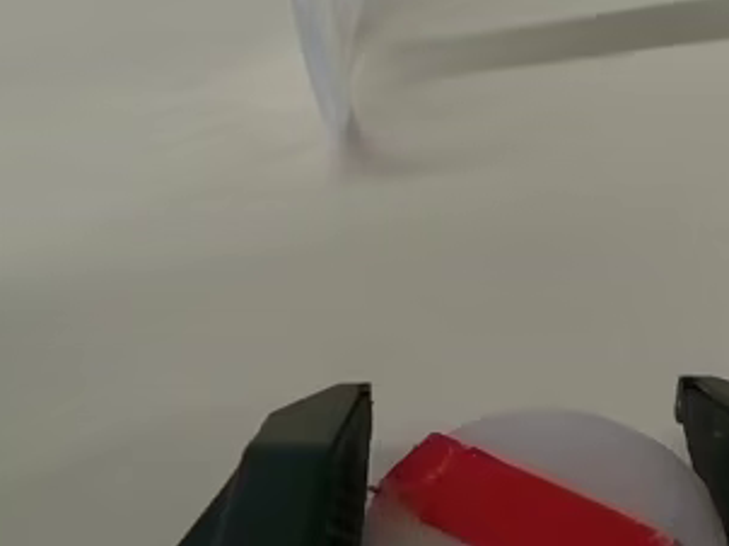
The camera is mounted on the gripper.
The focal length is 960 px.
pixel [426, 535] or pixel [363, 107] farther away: pixel [363, 107]
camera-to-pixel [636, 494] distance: 85 mm
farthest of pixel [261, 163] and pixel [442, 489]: pixel [261, 163]
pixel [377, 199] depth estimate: 160 mm
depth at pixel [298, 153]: 169 mm
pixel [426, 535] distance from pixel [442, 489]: 5 mm
